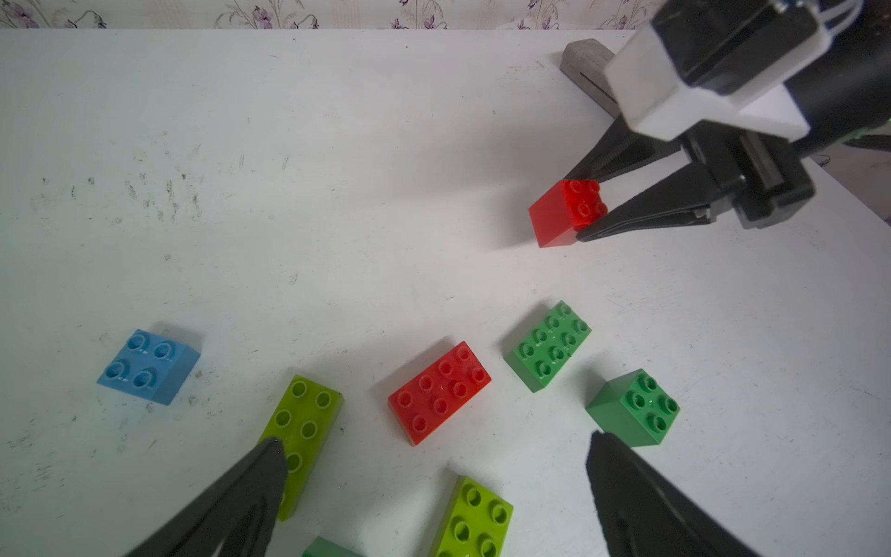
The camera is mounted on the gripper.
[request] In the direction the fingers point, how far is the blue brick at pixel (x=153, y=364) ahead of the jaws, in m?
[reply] 0.077 meters
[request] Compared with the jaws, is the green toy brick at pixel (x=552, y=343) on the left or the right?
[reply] right
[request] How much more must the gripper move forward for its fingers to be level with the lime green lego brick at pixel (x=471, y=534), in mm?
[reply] 28 millimeters
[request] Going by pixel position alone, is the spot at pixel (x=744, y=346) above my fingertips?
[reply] yes
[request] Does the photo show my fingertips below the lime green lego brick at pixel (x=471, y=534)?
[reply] no
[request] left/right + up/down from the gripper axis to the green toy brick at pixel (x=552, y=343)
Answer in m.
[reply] 0.083 meters right; 0.059 meters down
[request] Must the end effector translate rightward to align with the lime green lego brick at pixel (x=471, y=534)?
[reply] yes
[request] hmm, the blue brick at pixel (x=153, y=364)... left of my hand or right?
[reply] left
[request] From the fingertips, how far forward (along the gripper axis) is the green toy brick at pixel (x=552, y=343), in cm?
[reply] 12.2 centimeters
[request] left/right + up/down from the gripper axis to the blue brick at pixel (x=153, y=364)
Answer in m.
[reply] 0.167 meters left; 0.038 meters down
